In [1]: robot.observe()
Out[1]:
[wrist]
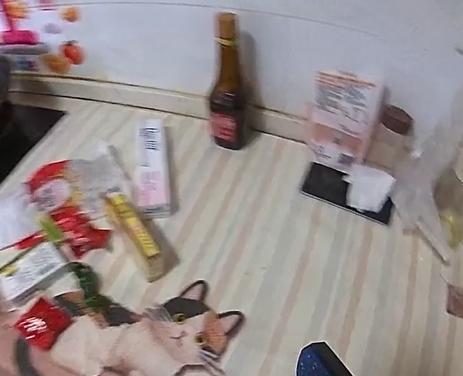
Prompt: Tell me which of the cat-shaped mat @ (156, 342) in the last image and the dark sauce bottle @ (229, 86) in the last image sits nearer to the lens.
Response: the cat-shaped mat

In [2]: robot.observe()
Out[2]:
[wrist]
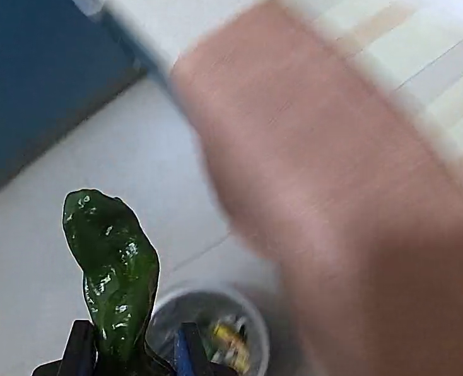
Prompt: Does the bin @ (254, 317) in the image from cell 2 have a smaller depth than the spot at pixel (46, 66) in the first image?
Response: yes

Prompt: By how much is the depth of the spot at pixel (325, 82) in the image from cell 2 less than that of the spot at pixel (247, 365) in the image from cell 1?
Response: 25.1 centimetres

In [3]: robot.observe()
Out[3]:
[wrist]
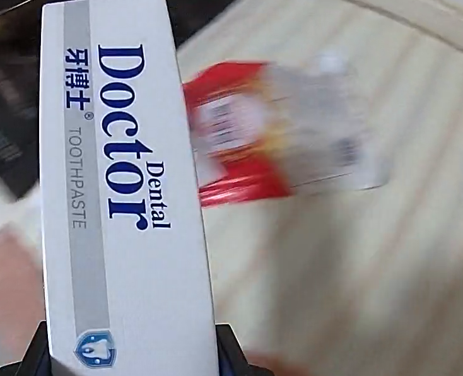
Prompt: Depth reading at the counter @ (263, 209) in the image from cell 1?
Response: approximately 59.9 centimetres

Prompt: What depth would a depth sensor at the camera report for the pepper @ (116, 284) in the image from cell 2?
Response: approximately 10.9 centimetres

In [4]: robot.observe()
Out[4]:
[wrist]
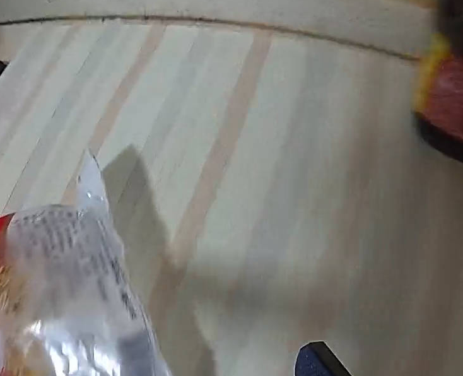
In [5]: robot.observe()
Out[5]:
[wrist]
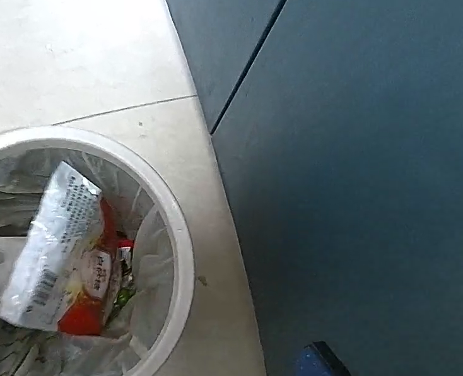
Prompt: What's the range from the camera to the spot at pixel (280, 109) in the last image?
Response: approximately 28.8 centimetres

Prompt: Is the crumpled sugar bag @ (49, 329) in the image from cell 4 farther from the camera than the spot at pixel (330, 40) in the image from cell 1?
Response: no

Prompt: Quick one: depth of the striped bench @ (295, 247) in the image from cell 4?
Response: approximately 19.8 centimetres

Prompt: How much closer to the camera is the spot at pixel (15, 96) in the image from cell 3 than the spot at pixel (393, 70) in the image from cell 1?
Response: 9.7 centimetres

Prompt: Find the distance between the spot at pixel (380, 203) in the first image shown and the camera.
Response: approximately 57.8 centimetres

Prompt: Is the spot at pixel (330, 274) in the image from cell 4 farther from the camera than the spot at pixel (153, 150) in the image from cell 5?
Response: no

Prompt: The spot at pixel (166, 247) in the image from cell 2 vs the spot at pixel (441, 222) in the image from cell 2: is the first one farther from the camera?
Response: yes

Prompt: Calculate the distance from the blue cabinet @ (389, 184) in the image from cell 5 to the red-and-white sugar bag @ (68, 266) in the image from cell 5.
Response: approximately 28.5 centimetres

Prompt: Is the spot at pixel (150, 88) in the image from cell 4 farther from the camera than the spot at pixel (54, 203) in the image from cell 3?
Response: yes

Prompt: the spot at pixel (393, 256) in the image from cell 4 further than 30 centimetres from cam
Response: no

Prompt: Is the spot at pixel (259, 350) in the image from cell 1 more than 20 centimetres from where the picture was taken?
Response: yes

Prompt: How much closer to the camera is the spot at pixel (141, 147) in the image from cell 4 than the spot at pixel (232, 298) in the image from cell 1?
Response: 25.6 centimetres

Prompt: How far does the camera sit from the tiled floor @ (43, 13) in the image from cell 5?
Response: approximately 58.8 centimetres

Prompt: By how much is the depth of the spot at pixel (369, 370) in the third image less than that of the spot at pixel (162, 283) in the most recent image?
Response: 7.3 centimetres

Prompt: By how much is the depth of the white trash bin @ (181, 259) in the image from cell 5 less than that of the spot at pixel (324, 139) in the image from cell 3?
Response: 5.7 centimetres

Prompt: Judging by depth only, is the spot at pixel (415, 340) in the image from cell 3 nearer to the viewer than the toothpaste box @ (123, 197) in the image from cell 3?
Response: no

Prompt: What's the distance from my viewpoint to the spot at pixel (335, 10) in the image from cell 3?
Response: approximately 44.6 centimetres

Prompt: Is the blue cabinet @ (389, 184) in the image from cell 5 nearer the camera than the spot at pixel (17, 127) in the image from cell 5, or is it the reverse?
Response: the blue cabinet @ (389, 184) in the image from cell 5

